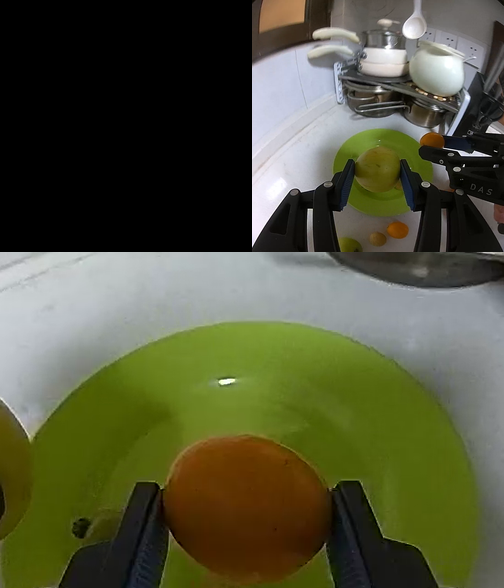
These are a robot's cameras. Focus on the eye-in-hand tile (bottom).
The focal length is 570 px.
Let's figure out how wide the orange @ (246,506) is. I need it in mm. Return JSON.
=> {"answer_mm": 34}
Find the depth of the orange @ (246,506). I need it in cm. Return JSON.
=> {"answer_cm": 10.5}
